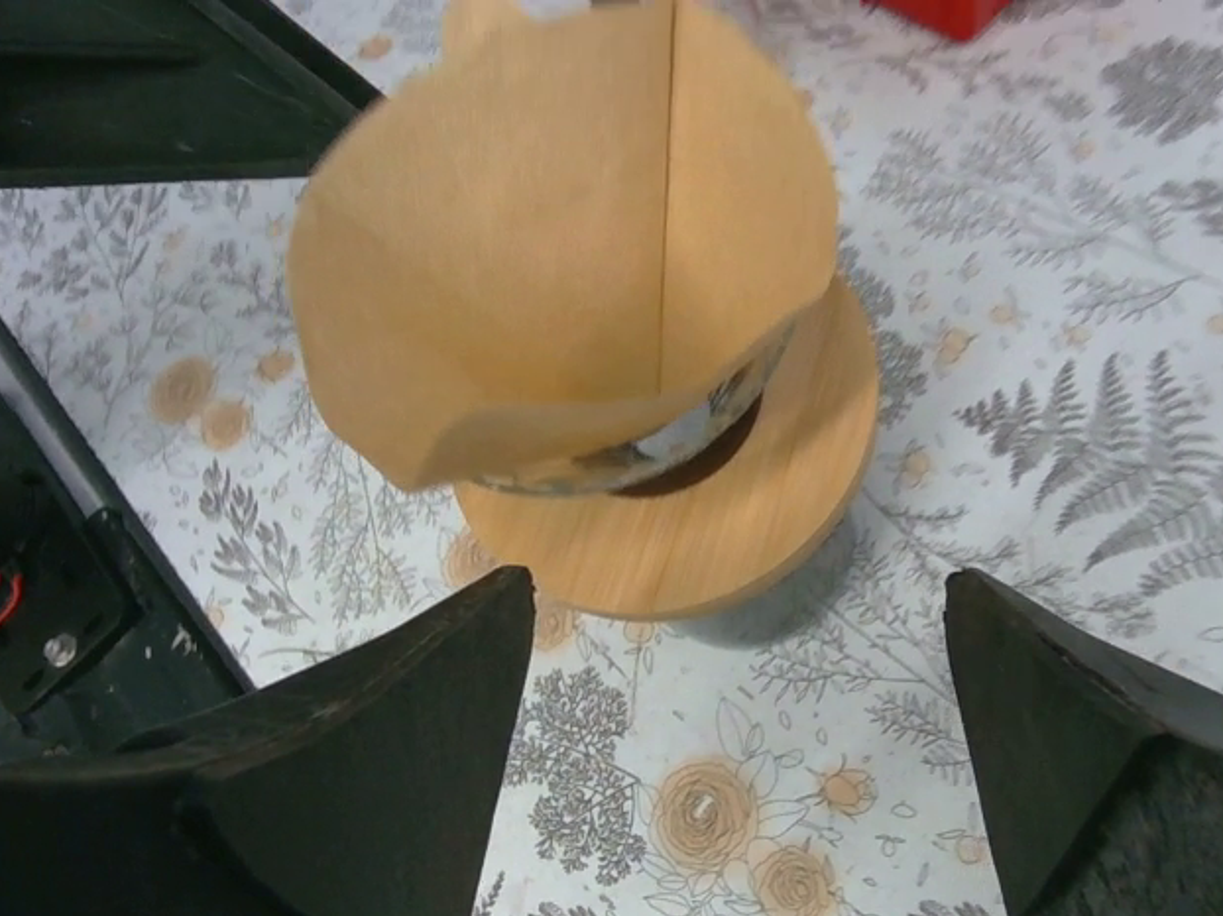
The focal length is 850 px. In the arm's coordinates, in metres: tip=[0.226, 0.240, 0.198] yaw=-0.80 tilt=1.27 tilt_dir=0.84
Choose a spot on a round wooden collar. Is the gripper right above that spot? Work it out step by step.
Round wooden collar: at (785, 474)
Spot straight below the gripper: (845, 720)
Error right in the image: about 0.001 m
Error up in the image: about 0.044 m
Image right, in the arm's axes = (cos(yaw), sin(yaw)) = (cos(-0.80), sin(-0.80)) = (0.697, -0.717)
Image up, in the arm's axes = (-sin(yaw), cos(yaw)) = (0.717, 0.697)
Move = error right * image right + error up * image up = 0.001 * (0.697, -0.717) + 0.044 * (0.717, 0.697) = (0.032, 0.030) m
Goal = tip + move = (0.226, 0.240) + (0.032, 0.030) = (0.258, 0.270) m
Distance to move = sqrt(0.032^2 + 0.030^2) = 0.044 m
Lined up (within 0.02 m)? 0.044 >= 0.02, so no
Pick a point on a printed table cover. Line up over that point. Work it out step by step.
Printed table cover: at (1119, 394)
Spot straight below the gripper: (845, 720)
Error right in the image: about 0.119 m
Error up in the image: about 0.128 m
Image right, in the arm's axes = (cos(yaw), sin(yaw)) = (cos(-0.80), sin(-0.80)) = (0.697, -0.717)
Image up, in the arm's axes = (-sin(yaw), cos(yaw)) = (0.717, 0.697)
Move = error right * image right + error up * image up = 0.119 * (0.697, -0.717) + 0.128 * (0.717, 0.697) = (0.175, 0.004) m
Goal = tip + move = (0.226, 0.240) + (0.175, 0.004) = (0.401, 0.244) m
Distance to move = sqrt(0.175^2 + 0.004^2) = 0.175 m
Lined up already (within 0.02 m)? 0.175 >= 0.02, so no
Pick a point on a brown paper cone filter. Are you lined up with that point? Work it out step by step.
Brown paper cone filter: at (551, 258)
Spot straight below the gripper: (845, 720)
Error right in the image: about -0.049 m
Error up in the image: about 0.088 m
Image right, in the arm's axes = (cos(yaw), sin(yaw)) = (cos(-0.80), sin(-0.80)) = (0.697, -0.717)
Image up, in the arm's axes = (-sin(yaw), cos(yaw)) = (0.717, 0.697)
Move = error right * image right + error up * image up = -0.049 * (0.697, -0.717) + 0.088 * (0.717, 0.697) = (0.029, 0.096) m
Goal = tip + move = (0.226, 0.240) + (0.029, 0.096) = (0.255, 0.336) m
Distance to move = sqrt(0.029^2 + 0.096^2) = 0.100 m
Lined up (within 0.02 m)? 0.100 >= 0.02, so no
